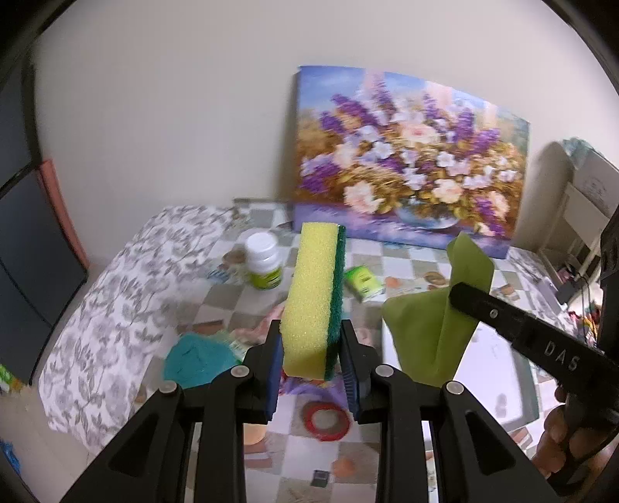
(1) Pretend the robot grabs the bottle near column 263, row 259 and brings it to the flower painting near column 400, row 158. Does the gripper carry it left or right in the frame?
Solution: Right.
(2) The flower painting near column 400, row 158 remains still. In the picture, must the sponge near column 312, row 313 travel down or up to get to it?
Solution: Up.
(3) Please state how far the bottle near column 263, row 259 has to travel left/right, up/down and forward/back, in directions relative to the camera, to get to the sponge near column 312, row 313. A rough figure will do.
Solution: Right: 74mm, then down: 34mm, then back: 256mm.
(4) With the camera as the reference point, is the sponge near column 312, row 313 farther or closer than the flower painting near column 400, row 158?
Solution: Closer.
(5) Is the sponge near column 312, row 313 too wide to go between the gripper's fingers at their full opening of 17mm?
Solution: Yes.
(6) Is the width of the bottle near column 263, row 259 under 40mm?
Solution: No.
